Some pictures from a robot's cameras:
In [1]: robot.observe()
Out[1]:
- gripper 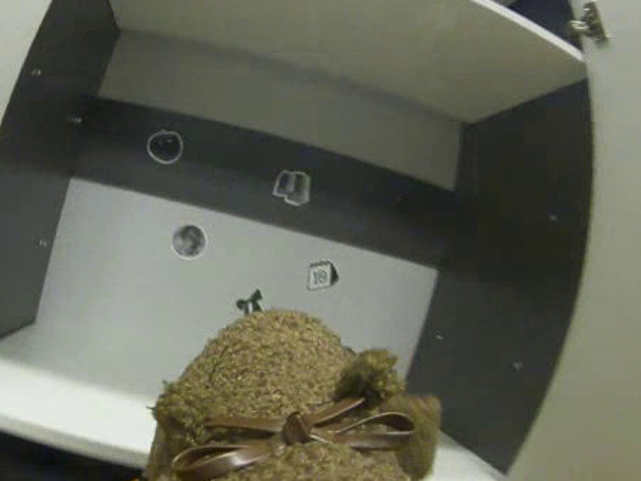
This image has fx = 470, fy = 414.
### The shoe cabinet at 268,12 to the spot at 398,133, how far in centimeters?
About 25.2 cm

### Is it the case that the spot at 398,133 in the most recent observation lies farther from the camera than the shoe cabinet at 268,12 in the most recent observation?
Yes

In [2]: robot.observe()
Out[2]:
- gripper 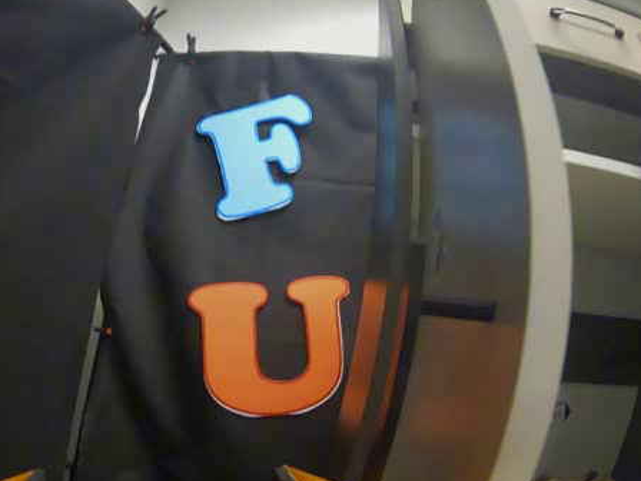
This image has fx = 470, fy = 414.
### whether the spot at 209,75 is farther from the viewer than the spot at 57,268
Yes

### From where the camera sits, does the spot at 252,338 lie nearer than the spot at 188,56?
Yes

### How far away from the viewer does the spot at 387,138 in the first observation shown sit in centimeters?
About 60.1 cm

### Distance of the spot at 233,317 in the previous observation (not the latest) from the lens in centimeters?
About 53.5 cm

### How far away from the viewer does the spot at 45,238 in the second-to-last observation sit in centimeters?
About 43.5 cm

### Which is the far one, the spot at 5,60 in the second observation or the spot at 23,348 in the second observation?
The spot at 23,348 in the second observation

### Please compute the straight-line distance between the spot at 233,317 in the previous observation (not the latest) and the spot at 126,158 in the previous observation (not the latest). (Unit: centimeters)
About 25.3 cm

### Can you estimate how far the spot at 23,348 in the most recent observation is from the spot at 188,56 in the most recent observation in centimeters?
About 96.2 cm

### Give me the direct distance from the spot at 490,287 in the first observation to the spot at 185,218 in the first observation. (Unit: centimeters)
About 35.9 cm

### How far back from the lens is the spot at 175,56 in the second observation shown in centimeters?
About 113.0 cm

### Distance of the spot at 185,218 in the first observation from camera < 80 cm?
Yes

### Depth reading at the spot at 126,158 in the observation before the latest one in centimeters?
About 49.6 cm

